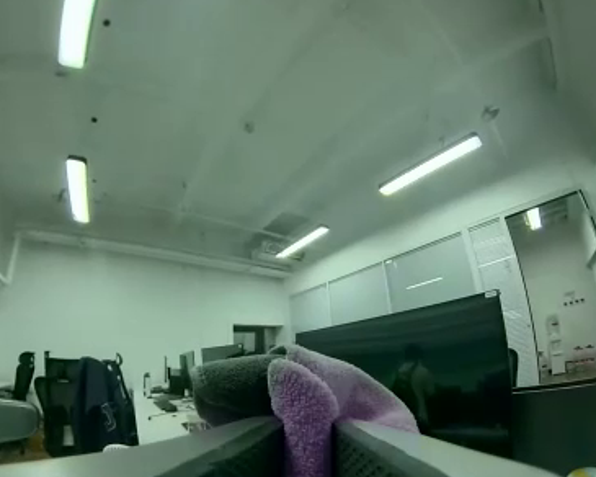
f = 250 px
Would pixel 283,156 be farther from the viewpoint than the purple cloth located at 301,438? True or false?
True
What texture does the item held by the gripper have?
Fuzzy, like fleece or terry cloth
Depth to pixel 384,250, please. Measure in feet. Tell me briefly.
The depth of pixel 384,250 is 12.7 ft.
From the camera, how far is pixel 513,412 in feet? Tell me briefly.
The camera is separated from pixel 513,412 by 1.1 ft.
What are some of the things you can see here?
Ceiling lights, monitors, office chairs, desks, a fuzzy cloth
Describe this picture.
A gripper holds a soft purple and dark grey cloth in an office with desks, screens, chairs and long ceiling lights.
